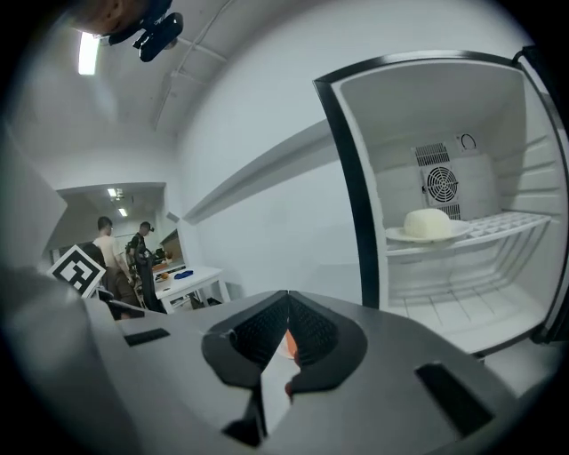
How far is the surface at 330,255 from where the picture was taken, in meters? 0.739 m.
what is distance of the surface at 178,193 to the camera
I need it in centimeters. 171.4 cm.
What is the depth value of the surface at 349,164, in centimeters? 13.4 cm.
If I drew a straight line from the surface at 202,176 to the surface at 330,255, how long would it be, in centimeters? 137.2 cm.
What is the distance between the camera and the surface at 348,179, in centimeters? 13.8 cm.
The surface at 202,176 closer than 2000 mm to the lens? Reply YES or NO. YES.
